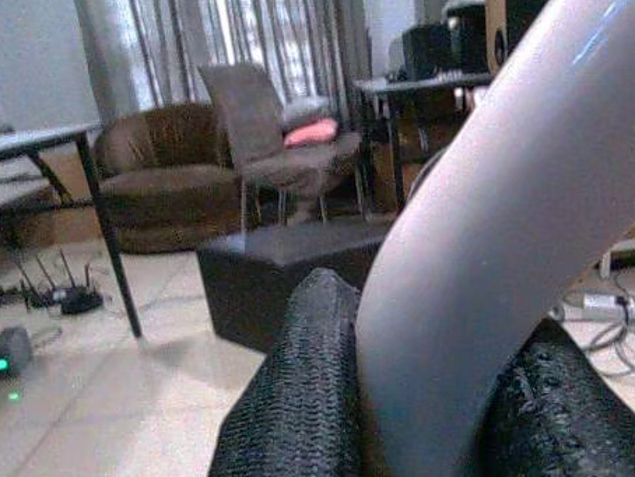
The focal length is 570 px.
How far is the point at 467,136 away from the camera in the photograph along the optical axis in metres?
0.075

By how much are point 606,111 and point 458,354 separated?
0.107 feet

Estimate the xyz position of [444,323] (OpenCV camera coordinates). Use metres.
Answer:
(0.015, 0.010, 0.067)

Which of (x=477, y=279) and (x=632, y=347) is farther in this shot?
(x=632, y=347)

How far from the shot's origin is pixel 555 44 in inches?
2.54

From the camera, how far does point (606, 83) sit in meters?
0.061

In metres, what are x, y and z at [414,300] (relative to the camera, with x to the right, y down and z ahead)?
(0.012, 0.008, 0.070)

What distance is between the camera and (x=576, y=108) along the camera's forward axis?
2.44 inches

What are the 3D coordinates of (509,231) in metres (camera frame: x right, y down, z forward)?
(0.023, -0.001, 0.065)

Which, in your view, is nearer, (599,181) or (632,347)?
(599,181)

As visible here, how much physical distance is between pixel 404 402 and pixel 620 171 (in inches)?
1.50

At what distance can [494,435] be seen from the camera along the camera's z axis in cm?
6.3

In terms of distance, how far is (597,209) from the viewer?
64 millimetres

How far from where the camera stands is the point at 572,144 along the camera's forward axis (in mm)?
62

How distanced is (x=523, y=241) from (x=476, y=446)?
2.6 cm

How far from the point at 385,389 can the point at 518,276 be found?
23 millimetres

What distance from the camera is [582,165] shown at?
6.2cm

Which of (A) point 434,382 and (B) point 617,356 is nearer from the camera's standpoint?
(A) point 434,382

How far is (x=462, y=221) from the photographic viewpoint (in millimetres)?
68
